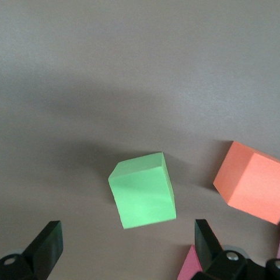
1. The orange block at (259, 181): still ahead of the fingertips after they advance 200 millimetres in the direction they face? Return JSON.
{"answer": false}
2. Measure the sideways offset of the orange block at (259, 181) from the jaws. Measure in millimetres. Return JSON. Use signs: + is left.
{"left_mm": -130}
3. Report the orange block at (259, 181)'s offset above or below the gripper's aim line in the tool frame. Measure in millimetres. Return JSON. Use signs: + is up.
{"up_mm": 10}
